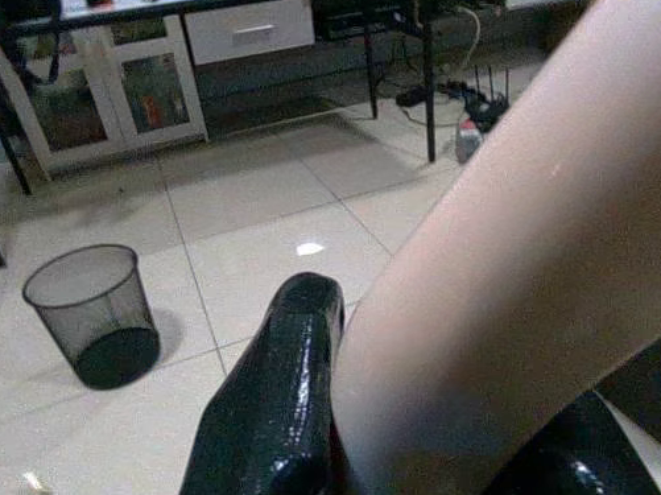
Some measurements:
### how far is it the surface at (297, 256) to the surface at (337, 374)
about 140.4 centimeters

### How far is the surface at (337, 383) from me, looking through this camera?
about 6.3 centimeters

### Of the surface at (337, 374) and the surface at (70, 335), which sits deeper in the scene?
the surface at (70, 335)

### Determine the additional camera distance of the surface at (57, 8) over the surface at (42, 271).
about 20.0 centimeters

